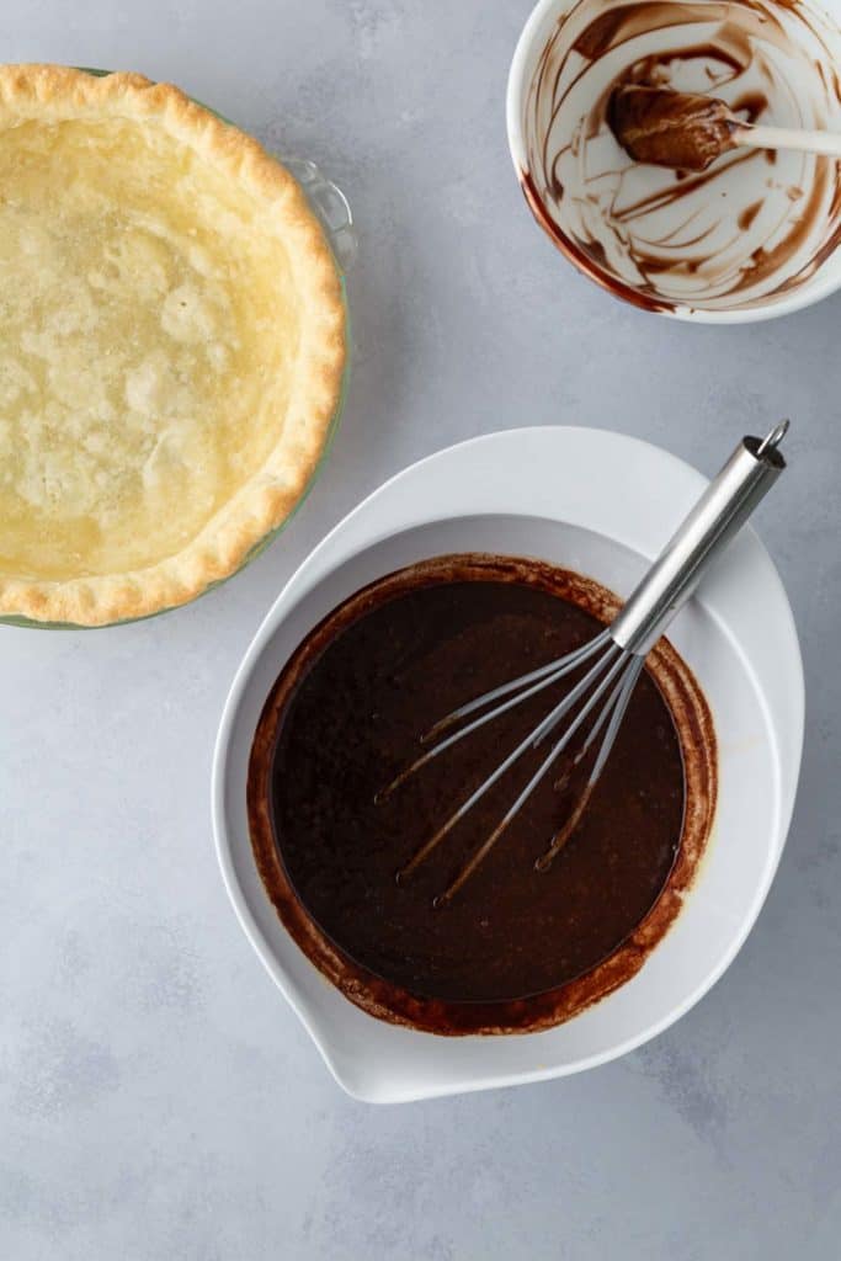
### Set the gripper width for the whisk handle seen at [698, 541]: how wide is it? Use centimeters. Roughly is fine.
2 centimeters

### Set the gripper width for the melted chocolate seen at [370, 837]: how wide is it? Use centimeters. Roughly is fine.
21 centimeters

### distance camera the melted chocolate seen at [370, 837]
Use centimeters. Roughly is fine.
82 centimeters

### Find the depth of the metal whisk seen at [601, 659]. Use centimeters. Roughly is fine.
80 centimeters

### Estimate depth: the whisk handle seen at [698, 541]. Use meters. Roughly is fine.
0.72 meters

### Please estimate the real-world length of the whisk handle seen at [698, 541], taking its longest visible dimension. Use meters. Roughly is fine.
0.11 meters

